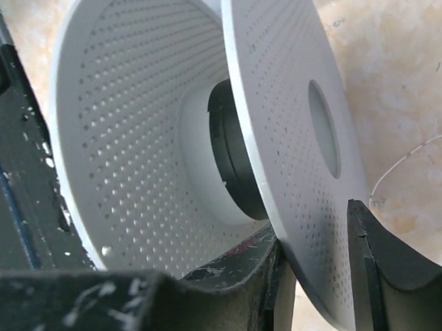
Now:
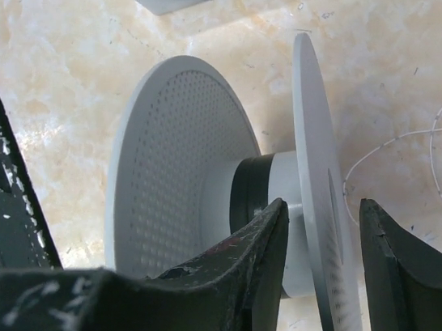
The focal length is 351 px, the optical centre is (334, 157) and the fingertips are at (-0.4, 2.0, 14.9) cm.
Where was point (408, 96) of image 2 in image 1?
[432, 95]
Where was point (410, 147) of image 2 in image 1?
[441, 150]
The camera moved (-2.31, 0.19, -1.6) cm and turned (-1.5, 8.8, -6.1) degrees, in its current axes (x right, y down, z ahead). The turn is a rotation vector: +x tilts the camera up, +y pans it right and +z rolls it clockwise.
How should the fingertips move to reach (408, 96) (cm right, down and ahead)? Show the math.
Match in image 1: (432, 95)
Lens distortion: small
With the camera's turn undone = (432, 95) rotated by (1.5, -8.8, 6.1) degrees = (383, 95)
Shift in x = 383 − 408 = -25 px
Pixels from centre = 383 − 334 = 49 px
Depth = (focal length × move right − pixels from centre × move ahead) ÷ shift = (351 × (-2.31) − 49 × (-1.6)) ÷ (-25) = (-810.81 − (-78.4)) ÷ (-25) = -732.41 ÷ (-25) = 29.3 cm
Right of the camera = (x − centre x) × depth ÷ focal length = (408 − 334) × 29.3 ÷ 351 = 6.2 cm
Down from the camera = (y − centre y) × depth ÷ focal length = (96 − 157) × 29.3 ÷ 351 = -5.1 cm
From the fingertips = (right, down, depth) − fingertips = (6.2, -5.1, 29.3) − (-0.4, 2.0, 14.9) = (6.6, -7.1, 14.4) cm
Between the fingers? no
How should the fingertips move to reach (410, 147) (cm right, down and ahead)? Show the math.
Match in image 1: (441, 150)
Lens distortion: small
With the camera's turn undone = (441, 150) rotated by (1.5, -8.8, 6.1) degrees = (385, 149)
Shift in x = 385 − 410 = -25 px
Pixels from centre = 385 − 334 = 51 px
Depth = (focal length × move right − pixels from centre × move ahead) ÷ shift = (351 × (-2.31) − 51 × (-1.6)) ÷ (-25) = (-810.81 − (-81.6)) ÷ (-25) = -729.21 ÷ (-25) = 29.2 cm
Right of the camera = (x − centre x) × depth ÷ focal length = (410 − 334) × 29.2 ÷ 351 = 6.3 cm
Down from the camera = (y − centre y) × depth ÷ focal length = (147 − 157) × 29.2 ÷ 351 = -0.8 cm
From the fingertips = (right, down, depth) − fingertips = (6.3, -0.8, 29.2) − (-0.4, 2.0, 14.9) = (6.7, -2.8, 14.3) cm
Between the fingers? no
